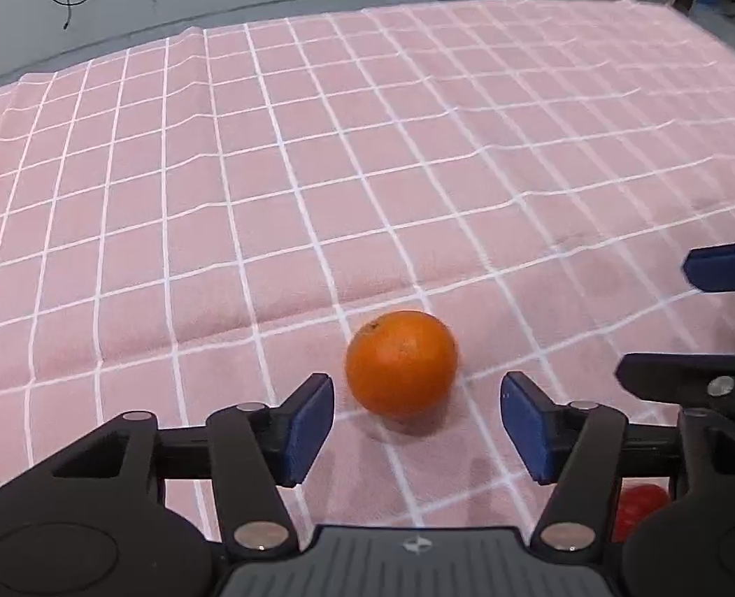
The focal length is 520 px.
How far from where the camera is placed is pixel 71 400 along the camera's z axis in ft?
0.676

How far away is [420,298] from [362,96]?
17.8 centimetres

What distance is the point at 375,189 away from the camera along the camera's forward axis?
11.31 inches

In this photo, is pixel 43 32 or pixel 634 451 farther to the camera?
pixel 43 32

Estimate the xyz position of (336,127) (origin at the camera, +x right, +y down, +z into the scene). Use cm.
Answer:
(-2.1, -11.0, 32.4)

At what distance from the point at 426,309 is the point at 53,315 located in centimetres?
18.9

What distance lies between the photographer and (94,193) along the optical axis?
11.34 inches

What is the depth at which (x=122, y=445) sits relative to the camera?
0.087 meters

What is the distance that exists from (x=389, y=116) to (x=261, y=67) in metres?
0.124

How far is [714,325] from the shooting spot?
0.228 m

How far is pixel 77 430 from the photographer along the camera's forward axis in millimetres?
198

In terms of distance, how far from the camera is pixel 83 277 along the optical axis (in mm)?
248

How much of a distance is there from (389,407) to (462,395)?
0.039 m

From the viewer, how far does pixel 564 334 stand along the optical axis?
22.8 cm

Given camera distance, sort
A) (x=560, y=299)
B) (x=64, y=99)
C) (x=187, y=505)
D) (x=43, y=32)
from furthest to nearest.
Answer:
(x=43, y=32) → (x=64, y=99) → (x=560, y=299) → (x=187, y=505)

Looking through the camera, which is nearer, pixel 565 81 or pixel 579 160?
pixel 579 160

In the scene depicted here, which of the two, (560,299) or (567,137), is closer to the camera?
(560,299)

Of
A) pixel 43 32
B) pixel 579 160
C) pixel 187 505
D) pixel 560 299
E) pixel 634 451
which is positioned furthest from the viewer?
pixel 43 32

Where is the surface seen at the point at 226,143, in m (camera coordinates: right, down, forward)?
(-0.091, -0.097, 0.315)

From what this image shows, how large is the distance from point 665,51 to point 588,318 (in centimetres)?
38.4

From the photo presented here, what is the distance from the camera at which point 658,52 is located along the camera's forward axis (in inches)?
16.79

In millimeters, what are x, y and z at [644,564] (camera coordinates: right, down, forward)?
(31, 31, 48)

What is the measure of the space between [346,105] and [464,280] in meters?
0.166
